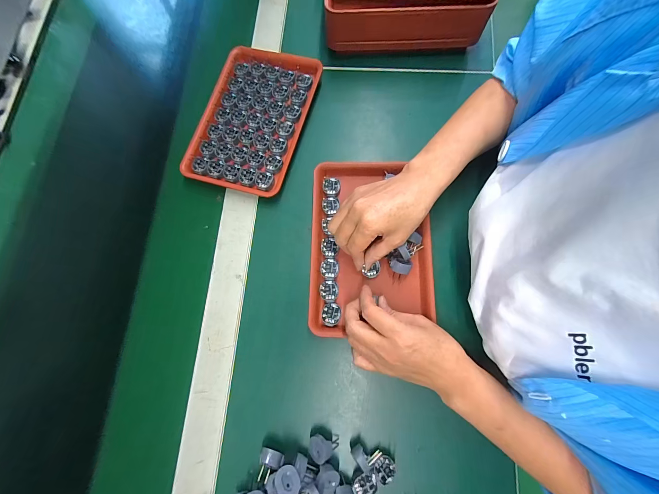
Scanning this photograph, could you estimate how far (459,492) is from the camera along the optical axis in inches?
12.68

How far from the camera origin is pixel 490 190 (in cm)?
28.3

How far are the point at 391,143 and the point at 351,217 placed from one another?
0.596ft

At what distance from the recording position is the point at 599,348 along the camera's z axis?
19.6 centimetres

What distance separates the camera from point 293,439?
1.114 feet

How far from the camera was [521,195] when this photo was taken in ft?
0.81

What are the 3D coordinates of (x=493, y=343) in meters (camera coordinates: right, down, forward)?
(0.164, 0.097, 0.278)

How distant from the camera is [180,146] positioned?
101.1 centimetres

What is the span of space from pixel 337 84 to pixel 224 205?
26.5cm

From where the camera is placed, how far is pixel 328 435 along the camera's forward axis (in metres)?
0.33

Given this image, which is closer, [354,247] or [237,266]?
[354,247]

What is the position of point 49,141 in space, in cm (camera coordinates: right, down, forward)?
(-76.3, -28.8, 75.5)

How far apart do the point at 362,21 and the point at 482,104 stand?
216mm

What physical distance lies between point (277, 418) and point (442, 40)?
583mm

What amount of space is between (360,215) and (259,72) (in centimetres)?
32.4

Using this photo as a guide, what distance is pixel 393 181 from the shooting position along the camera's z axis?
1.045 ft

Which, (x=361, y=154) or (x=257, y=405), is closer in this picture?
(x=257, y=405)

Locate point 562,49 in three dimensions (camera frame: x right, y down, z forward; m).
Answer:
(0.192, -0.163, 0.229)

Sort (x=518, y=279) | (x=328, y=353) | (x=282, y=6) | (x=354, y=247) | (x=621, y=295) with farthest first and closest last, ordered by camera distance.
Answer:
1. (x=282, y=6)
2. (x=328, y=353)
3. (x=354, y=247)
4. (x=518, y=279)
5. (x=621, y=295)

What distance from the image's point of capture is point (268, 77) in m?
0.44

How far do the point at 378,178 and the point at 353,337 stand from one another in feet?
0.75

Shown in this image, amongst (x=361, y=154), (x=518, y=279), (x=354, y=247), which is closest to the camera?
(x=518, y=279)

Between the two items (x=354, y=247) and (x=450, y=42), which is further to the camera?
(x=450, y=42)
